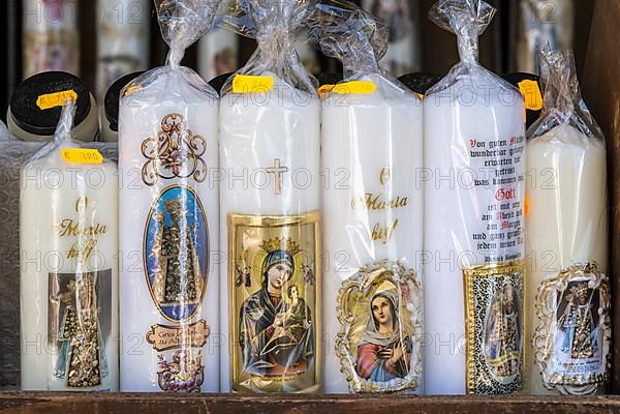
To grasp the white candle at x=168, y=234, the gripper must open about 5.4 cm.
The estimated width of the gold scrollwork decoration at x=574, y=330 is 4.5 cm.
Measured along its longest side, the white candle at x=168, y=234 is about 18.9 cm.
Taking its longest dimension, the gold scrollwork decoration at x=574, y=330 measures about 7.7 cm.
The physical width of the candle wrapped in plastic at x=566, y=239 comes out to 4.8 cm.
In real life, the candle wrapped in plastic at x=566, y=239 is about 20.2 cm long.
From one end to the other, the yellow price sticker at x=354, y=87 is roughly 2.7 cm.
